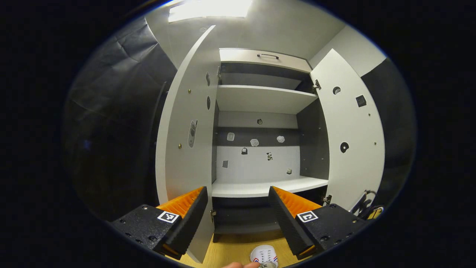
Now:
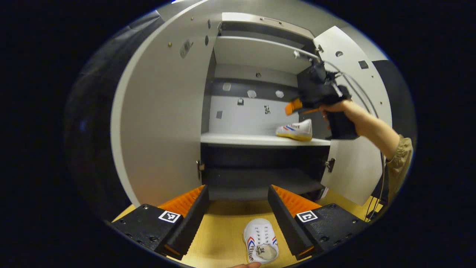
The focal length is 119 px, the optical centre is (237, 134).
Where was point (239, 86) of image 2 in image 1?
[242, 135]
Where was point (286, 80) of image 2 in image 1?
[287, 123]
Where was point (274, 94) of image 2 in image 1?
[275, 140]
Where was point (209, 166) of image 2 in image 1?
[218, 209]
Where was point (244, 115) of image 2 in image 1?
[249, 164]
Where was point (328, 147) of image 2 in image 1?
[325, 186]
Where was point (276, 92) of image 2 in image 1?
[278, 137]
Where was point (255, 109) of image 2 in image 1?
[258, 157]
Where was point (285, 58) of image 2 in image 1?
[283, 101]
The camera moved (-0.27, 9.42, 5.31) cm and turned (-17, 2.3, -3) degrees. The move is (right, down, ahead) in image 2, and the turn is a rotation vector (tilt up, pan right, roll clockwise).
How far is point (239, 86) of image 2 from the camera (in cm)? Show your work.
Match in image 1: (242, 135)
Lens distortion: too large to triangulate
Depth ≈ 56.0 cm
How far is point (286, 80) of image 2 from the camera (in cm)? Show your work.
Match in image 1: (287, 123)
Lens distortion: too large to triangulate
Depth ≈ 57.3 cm
